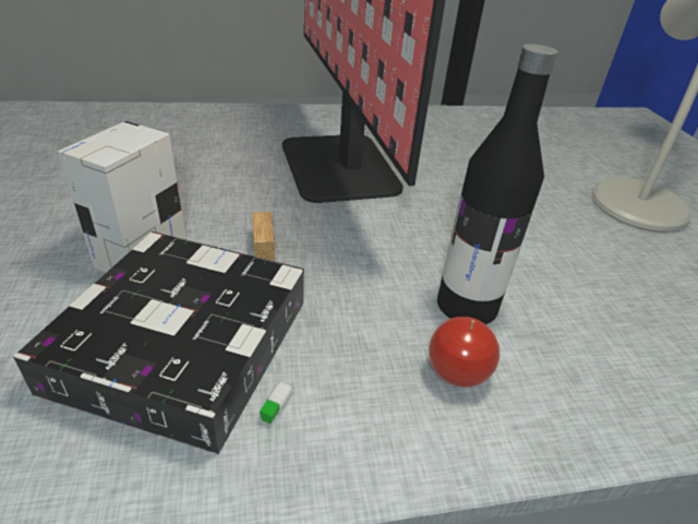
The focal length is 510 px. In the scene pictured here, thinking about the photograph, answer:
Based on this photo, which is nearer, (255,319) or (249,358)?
(249,358)

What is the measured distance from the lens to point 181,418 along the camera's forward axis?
0.427m

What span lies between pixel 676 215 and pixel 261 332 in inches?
27.22

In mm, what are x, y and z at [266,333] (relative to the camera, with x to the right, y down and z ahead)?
(-80, 69, 494)

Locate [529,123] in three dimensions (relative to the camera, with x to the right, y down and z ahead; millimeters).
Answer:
(166, -127, 461)

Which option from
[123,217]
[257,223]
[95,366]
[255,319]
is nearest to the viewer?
[95,366]

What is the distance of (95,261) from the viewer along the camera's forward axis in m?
0.619

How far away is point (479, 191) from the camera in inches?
19.50

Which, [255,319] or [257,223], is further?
[257,223]

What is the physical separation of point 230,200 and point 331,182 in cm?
15.9

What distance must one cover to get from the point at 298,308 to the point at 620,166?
0.731m

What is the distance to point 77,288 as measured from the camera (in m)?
0.598

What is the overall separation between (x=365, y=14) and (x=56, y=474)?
23.40 inches

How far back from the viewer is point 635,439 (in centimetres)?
48.2

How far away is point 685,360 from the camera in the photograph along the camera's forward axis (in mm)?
569

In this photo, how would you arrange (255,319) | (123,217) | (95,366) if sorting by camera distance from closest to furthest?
(95,366) → (255,319) → (123,217)

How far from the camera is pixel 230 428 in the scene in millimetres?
458

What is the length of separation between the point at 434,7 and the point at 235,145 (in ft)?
1.761

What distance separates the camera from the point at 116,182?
1.753 ft

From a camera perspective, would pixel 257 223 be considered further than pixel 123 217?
Yes

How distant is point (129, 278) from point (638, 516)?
1447mm

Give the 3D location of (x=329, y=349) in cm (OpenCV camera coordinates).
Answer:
(-2.1, 9.5, 54.8)

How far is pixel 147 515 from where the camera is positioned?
402 mm
